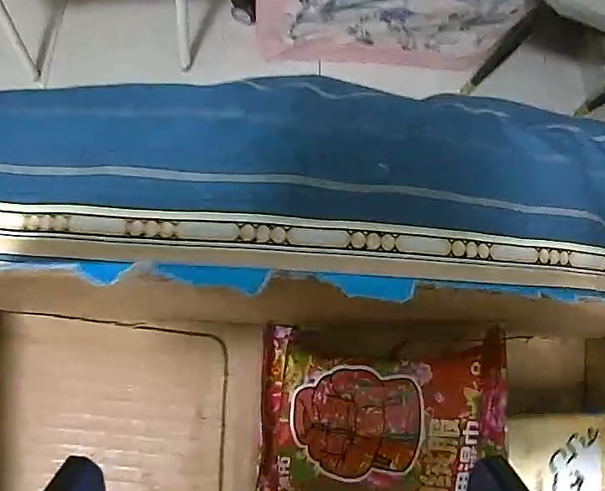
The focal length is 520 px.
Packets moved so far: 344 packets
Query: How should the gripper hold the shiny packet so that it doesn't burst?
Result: Gently, with a light squeeze
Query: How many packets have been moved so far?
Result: 344 packets
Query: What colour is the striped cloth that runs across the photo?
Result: Blue with pale stripes
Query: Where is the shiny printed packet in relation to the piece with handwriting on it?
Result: The packet is to the left of the piece with handwriting.
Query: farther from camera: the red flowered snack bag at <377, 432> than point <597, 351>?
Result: no
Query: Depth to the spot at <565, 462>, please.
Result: 7.7 inches
